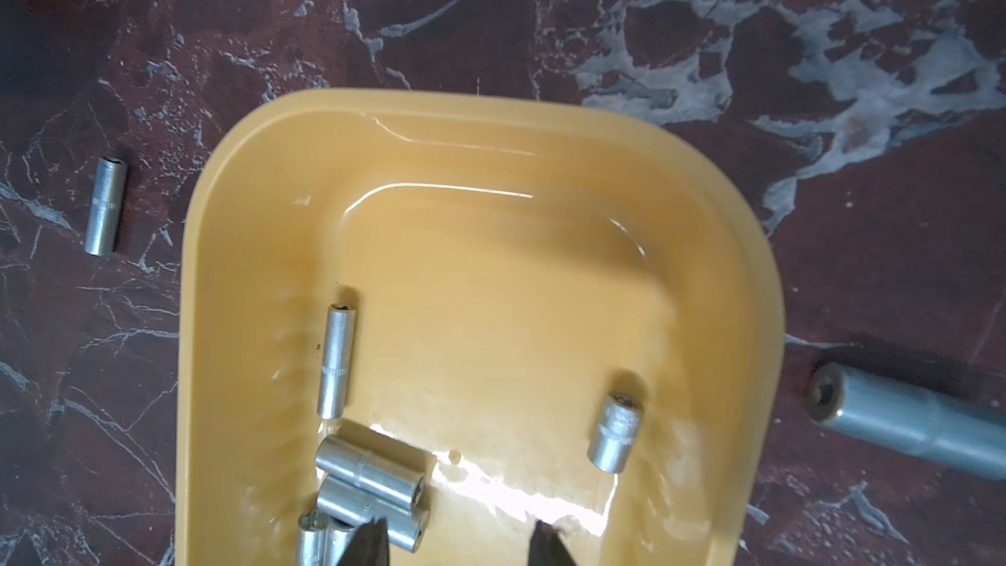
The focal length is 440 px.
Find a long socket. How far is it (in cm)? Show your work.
Pixel: (921, 427)
Edges: (909, 455), (929, 389)
Size in pixels = √((929 − 909)² + (455 − 389)²) = 69 px
Actual size ≈ 2.0 cm
Distance = focal length × actual size / size in pixels = 440 × 2.0 / 69 = 12.8 cm
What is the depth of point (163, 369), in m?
0.236
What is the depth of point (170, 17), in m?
0.207
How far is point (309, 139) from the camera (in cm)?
13.8
